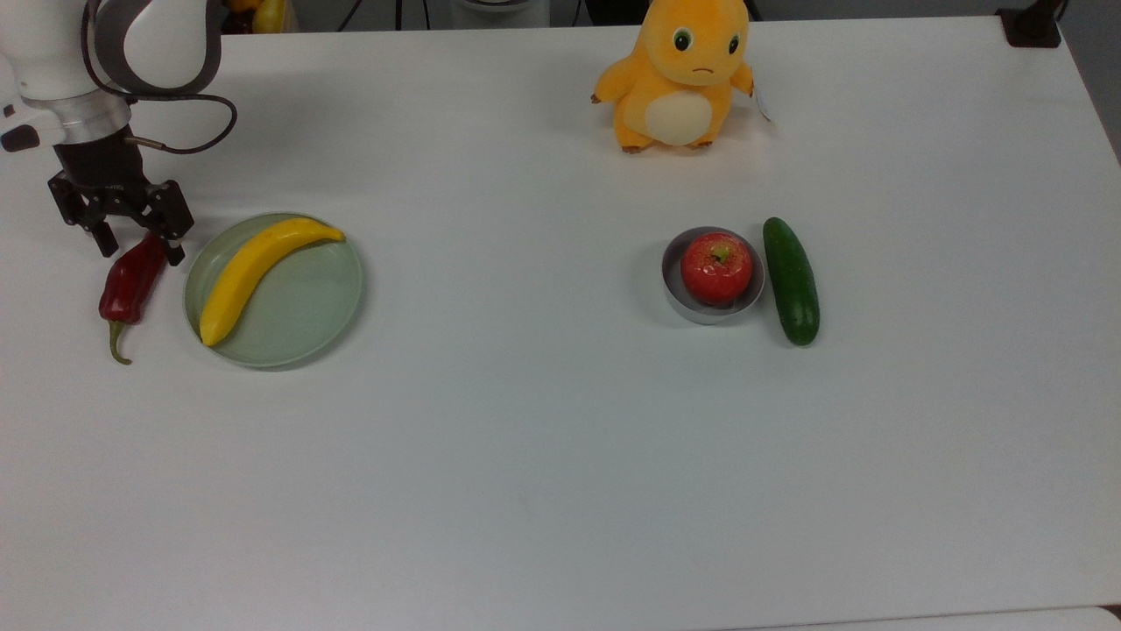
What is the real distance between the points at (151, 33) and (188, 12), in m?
0.036
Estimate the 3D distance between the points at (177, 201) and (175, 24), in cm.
23.7
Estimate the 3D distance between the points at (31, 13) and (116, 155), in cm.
15.4
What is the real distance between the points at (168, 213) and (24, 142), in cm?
14.3
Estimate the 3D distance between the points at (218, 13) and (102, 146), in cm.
20.1
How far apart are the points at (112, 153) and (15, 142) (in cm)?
8.1
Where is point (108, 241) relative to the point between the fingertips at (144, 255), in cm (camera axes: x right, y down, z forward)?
-3.9, -1.6, -0.6
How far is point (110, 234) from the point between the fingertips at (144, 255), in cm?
4.5
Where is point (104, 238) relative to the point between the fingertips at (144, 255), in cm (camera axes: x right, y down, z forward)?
-3.9, -1.8, -1.3
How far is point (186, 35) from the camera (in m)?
0.680
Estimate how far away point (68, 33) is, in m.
0.708
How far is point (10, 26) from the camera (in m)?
0.684
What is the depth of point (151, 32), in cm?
66.4
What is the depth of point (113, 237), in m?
0.915
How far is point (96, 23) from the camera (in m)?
0.688
